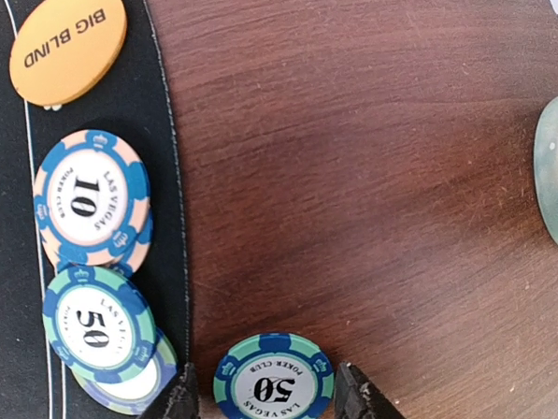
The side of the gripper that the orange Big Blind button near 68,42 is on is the left.
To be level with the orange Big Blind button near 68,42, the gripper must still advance 36 millimetres.
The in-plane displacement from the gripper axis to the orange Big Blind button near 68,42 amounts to 68 millimetres left and 107 millimetres up.
